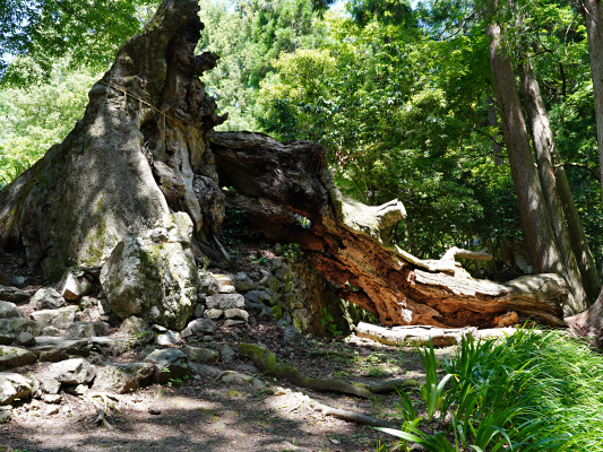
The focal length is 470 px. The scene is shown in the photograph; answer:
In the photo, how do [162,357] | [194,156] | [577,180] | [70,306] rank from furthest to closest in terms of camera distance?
[577,180] > [194,156] > [70,306] > [162,357]

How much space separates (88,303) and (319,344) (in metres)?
2.76

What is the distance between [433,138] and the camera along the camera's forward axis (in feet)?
38.2

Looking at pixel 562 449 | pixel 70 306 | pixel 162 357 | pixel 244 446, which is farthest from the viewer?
pixel 70 306

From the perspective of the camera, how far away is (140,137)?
6197mm

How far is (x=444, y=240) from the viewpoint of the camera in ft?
54.0

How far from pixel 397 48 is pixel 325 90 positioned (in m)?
2.01

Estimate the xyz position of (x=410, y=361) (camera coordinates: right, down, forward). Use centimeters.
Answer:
(140, 174, 605)

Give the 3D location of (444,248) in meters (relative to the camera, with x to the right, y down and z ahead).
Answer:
(4.91, 0.76, 16.17)

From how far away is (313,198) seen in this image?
7.54 metres

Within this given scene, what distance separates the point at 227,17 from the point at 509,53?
80.0ft

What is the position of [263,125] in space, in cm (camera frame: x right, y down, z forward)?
(-92, -240, 1129)

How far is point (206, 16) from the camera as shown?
29678 mm

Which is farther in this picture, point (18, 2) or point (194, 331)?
point (18, 2)

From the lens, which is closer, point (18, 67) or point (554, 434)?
point (554, 434)

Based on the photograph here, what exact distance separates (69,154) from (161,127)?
52.6 inches

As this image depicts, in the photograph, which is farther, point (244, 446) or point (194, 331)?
point (194, 331)

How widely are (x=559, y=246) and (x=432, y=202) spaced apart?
322 centimetres

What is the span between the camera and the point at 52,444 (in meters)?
2.52

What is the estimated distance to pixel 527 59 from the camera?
29.6 feet

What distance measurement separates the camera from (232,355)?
4586 millimetres

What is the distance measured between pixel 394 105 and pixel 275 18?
15.8 metres

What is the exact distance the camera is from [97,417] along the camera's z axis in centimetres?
294
